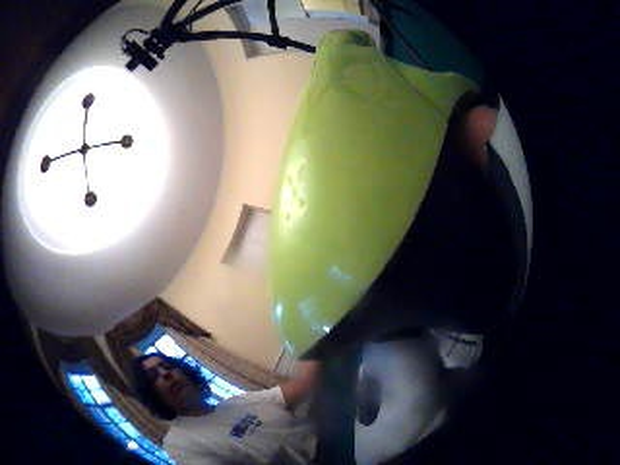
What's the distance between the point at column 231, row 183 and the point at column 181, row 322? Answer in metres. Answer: 3.295 metres.
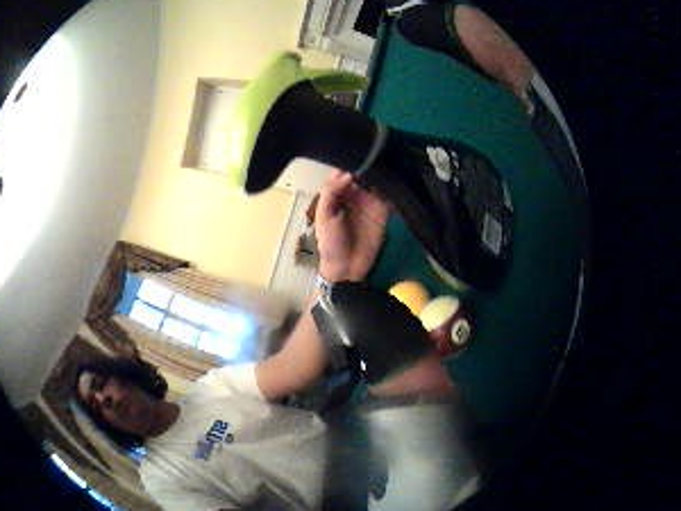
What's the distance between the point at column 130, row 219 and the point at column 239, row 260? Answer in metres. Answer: 2.279 metres.
